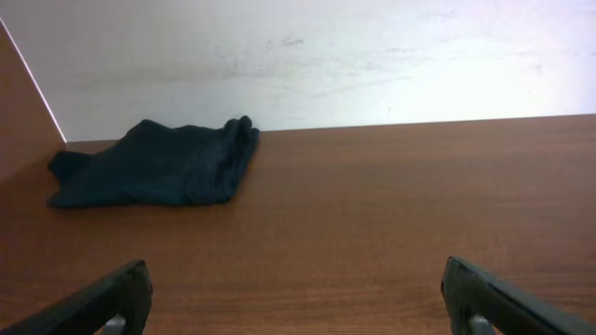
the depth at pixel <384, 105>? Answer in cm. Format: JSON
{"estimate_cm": 60.3}

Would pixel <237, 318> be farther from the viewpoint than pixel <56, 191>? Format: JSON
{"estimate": false}

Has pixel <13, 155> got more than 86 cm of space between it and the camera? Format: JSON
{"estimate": false}

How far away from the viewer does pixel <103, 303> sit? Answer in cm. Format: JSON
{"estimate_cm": 7.3}

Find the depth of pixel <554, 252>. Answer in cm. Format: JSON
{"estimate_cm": 31.1}

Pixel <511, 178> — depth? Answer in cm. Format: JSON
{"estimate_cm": 43.0}

